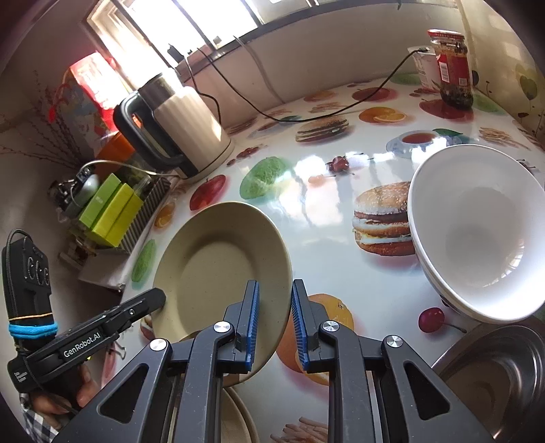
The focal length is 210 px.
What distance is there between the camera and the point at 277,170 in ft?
0.952

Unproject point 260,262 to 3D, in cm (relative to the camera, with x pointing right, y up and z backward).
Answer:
(-0.8, -2.1, -13.7)

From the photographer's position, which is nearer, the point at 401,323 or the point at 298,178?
the point at 401,323

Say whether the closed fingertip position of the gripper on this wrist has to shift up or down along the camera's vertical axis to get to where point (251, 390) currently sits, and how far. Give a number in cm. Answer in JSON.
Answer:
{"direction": "down", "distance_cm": 9.2}

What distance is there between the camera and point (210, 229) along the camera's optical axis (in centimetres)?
17.7

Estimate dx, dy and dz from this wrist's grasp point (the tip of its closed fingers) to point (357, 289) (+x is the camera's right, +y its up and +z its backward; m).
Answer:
(0.065, -0.008, -0.018)

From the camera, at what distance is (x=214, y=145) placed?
38.2 cm

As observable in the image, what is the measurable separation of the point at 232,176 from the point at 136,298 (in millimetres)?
258

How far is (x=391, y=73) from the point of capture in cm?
33.8

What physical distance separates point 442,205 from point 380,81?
0.435 metres

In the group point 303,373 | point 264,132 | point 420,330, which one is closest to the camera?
point 420,330

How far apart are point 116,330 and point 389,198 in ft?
0.836

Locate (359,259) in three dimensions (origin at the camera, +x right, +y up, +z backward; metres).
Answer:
(0.071, -0.023, -0.161)

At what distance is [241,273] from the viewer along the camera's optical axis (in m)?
0.146

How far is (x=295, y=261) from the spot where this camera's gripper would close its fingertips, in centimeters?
6.5

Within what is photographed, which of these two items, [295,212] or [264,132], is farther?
[264,132]

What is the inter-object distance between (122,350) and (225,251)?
27.6 centimetres

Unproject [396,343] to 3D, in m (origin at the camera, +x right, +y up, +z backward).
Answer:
(0.048, -0.043, -0.062)

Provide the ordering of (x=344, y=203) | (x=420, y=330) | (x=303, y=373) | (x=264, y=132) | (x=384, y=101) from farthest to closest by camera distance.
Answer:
(x=264, y=132), (x=384, y=101), (x=344, y=203), (x=303, y=373), (x=420, y=330)

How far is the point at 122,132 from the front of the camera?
0.822 ft

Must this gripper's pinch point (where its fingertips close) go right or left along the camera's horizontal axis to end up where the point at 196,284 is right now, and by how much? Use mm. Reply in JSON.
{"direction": "left", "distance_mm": 66}

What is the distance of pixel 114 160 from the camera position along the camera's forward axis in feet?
1.410

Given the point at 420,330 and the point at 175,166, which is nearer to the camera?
the point at 420,330

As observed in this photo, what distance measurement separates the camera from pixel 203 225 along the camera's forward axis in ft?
0.594

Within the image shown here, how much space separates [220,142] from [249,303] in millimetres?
375

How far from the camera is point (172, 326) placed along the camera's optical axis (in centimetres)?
15.1

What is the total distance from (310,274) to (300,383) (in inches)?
3.60
